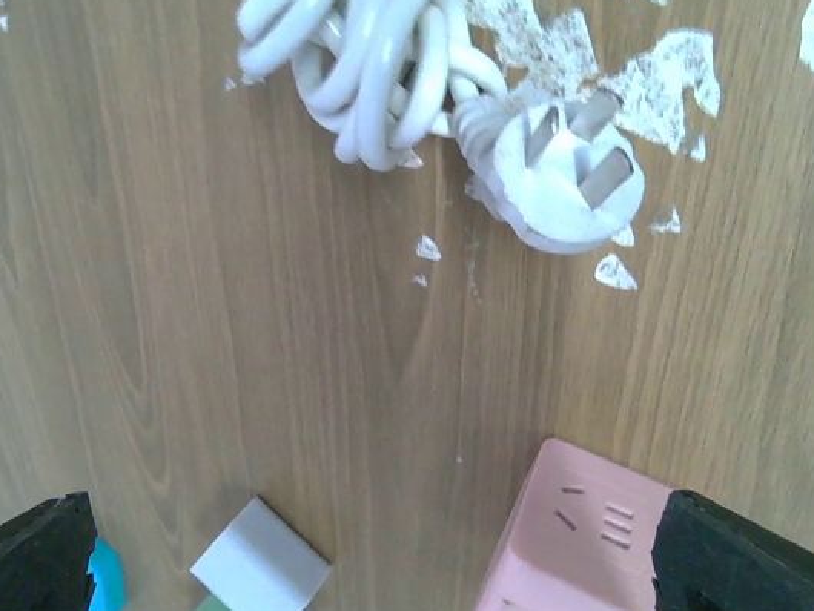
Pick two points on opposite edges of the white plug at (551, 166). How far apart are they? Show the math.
Physical size ≈ 3.5 cm
Endpoints: (534, 105), (576, 252)
Size in pixels = √((576 - 534)² + (252 - 105)²) = 153 px
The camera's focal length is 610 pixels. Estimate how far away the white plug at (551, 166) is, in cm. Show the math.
Distance = focal length · physical size / size in pixels = 610 · 3.5 / 153 = 14.0 cm
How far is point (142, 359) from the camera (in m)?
0.291
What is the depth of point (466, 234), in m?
0.193
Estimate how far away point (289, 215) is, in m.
0.220
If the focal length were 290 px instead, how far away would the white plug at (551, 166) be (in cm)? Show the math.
Distance = focal length · physical size / size in pixels = 290 · 3.5 / 153 = 6.6 cm
